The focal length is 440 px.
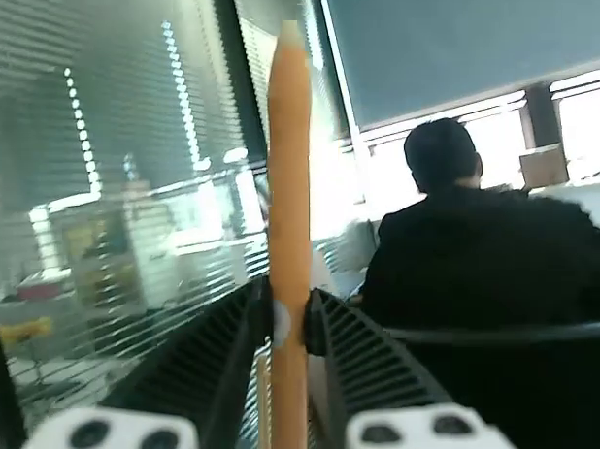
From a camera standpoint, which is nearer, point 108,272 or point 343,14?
point 108,272

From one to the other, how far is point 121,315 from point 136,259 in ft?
0.389

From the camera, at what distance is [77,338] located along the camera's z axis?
31.90 inches

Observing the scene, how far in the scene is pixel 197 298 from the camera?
106.6 centimetres

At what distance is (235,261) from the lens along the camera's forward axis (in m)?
1.202

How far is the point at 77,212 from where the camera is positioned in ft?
2.716

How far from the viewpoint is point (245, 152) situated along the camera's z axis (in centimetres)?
126.2

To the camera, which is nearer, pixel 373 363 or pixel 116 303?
pixel 373 363

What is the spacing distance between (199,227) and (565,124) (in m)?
1.517

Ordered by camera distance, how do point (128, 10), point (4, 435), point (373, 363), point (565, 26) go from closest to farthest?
1. point (373, 363)
2. point (4, 435)
3. point (128, 10)
4. point (565, 26)

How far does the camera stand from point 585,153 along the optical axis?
1733mm

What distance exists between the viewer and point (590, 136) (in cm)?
171.9

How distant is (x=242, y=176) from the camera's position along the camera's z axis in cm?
124.7

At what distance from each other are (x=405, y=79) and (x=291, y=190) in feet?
5.889

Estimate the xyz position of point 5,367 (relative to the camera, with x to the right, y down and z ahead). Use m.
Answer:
(-0.457, 0.221, 0.684)

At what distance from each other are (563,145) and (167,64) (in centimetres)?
154.6

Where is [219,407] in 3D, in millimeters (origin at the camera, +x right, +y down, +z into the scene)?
(-15, 35, 84)
